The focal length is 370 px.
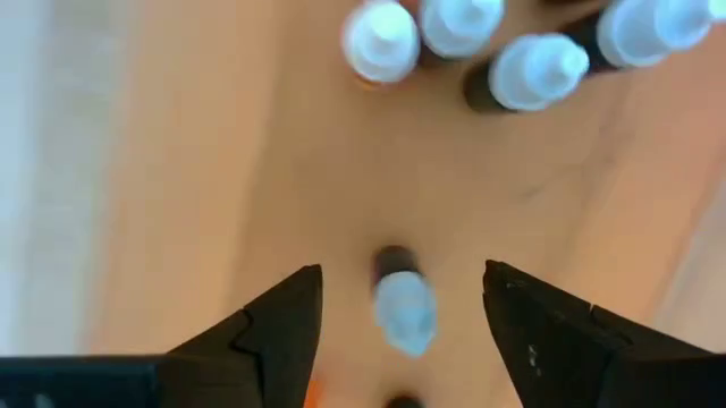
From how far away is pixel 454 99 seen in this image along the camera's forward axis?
0.407ft

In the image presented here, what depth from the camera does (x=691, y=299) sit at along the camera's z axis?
14.6 cm

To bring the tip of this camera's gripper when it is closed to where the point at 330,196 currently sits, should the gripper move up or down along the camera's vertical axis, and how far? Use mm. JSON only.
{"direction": "up", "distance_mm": 23}

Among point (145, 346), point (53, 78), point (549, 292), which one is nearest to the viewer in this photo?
point (549, 292)

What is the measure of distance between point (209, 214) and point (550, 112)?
0.125m

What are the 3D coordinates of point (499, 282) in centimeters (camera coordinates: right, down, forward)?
(3.4, 1.9, 9.2)

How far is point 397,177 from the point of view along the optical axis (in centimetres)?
13.0

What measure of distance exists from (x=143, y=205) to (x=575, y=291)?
16.4 cm

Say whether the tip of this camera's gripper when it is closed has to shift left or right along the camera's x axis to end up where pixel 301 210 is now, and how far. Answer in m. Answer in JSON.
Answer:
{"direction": "left", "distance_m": 0.033}

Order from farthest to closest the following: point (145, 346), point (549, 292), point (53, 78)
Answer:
point (145, 346)
point (53, 78)
point (549, 292)

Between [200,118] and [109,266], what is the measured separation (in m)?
0.065

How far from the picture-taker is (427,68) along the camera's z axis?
0.121 m

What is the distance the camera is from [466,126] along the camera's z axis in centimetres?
12.6

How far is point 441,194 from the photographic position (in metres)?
0.132

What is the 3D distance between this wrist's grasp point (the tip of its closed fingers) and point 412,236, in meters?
0.028

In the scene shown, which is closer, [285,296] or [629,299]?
[285,296]

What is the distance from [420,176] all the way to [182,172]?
3.26 inches

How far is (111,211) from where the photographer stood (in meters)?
0.128

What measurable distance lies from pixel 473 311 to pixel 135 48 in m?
0.150

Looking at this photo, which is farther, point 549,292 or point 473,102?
point 473,102

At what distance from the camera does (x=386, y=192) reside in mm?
131

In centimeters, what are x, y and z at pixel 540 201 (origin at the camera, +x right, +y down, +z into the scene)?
(6.4, -0.2, 13.4)

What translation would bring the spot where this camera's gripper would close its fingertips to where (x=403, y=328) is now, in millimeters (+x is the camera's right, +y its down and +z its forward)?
(0, 13, -12)

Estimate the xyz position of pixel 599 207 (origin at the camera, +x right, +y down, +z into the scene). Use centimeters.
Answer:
(8.7, 0.0, 13.5)

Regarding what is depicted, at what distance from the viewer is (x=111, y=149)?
4.86 inches

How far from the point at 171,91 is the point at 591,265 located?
16.4cm

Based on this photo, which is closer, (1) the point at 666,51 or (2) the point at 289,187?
(1) the point at 666,51
